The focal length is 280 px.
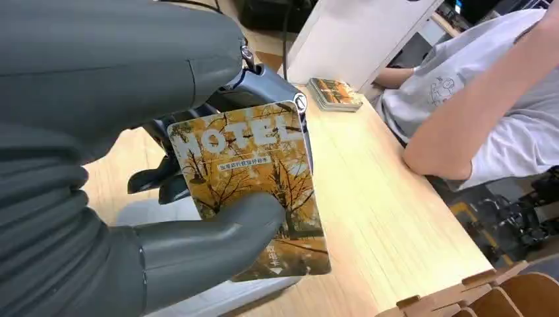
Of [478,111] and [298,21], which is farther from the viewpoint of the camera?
[298,21]

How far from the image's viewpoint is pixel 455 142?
14.15 inches

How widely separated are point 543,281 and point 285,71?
1.087 ft

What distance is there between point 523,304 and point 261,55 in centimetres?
38.3

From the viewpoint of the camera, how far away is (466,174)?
380 mm

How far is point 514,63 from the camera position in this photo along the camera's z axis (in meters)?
0.310

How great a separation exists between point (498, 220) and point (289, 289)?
126.6cm

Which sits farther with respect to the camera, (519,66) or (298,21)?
(298,21)

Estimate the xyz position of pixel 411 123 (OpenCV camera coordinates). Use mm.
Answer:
(257, -75, 568)

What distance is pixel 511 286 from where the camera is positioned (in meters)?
0.175

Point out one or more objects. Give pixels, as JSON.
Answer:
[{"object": "hotel card", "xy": [254, 181]}]

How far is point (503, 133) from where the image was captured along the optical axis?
0.377 m

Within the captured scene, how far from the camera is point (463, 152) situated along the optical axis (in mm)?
361

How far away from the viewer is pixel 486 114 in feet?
1.098

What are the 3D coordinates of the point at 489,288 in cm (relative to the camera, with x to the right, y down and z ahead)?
(11.6, 7.3, 15.8)

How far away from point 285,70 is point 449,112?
0.222 meters

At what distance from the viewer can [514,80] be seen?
1.024ft
